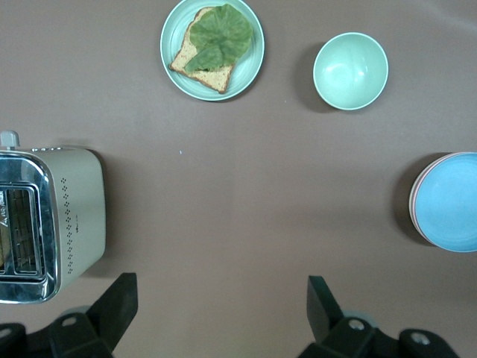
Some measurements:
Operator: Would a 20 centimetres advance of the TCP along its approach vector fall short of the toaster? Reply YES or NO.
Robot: YES
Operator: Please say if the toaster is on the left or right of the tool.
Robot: left
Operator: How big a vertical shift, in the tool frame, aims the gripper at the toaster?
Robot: up by 2.8 centimetres
